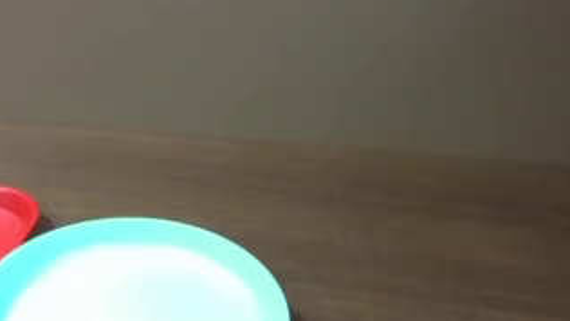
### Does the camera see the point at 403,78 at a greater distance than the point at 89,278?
yes

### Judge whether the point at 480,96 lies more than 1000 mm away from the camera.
no

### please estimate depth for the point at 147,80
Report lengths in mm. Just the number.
600

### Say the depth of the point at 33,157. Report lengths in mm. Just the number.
532

